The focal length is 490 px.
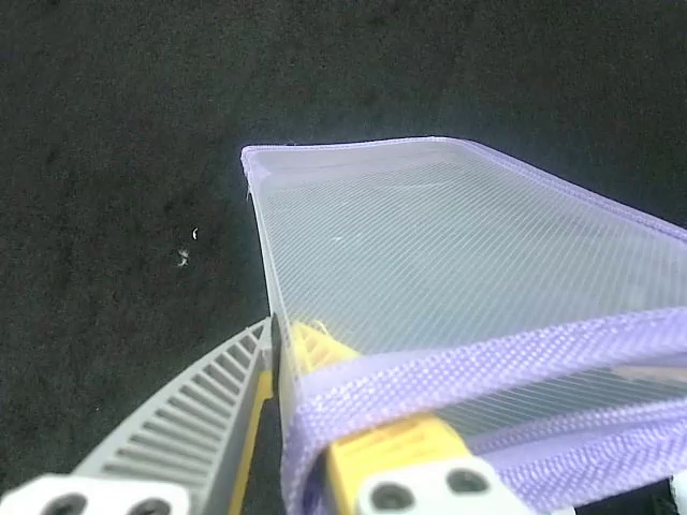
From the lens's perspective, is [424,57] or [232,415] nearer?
[232,415]

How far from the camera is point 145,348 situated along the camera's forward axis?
0.855 ft

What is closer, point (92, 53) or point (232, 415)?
point (232, 415)

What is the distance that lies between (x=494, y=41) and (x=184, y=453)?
0.905 feet

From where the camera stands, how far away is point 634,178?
0.277m

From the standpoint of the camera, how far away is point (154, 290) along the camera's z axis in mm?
263

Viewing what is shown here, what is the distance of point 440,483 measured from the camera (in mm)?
75

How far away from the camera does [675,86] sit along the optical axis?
283 millimetres

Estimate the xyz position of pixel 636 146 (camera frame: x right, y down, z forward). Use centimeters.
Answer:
(17.3, -5.9, 27.8)

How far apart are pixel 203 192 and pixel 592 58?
0.234 metres

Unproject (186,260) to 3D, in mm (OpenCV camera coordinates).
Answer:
(-78, 5, 265)

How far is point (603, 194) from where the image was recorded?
0.275m

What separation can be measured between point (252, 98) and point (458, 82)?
117mm

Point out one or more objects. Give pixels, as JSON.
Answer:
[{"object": "purple mesh pouch", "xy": [451, 259]}]

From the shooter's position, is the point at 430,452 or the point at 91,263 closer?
the point at 430,452

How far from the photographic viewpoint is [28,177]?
26.5cm

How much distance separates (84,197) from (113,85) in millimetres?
64

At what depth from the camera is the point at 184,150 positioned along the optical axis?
0.269 meters
